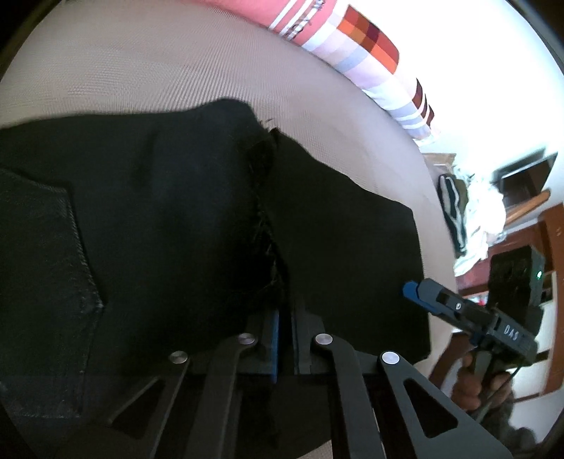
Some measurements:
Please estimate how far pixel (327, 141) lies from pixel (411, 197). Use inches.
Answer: 9.4 in.
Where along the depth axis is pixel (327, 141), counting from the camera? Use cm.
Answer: 22.6 cm.
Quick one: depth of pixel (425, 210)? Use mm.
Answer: 405 mm.
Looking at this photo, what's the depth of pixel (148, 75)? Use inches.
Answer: 4.5 in.
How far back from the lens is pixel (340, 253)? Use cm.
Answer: 16.1 cm.
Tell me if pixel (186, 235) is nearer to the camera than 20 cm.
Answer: Yes.
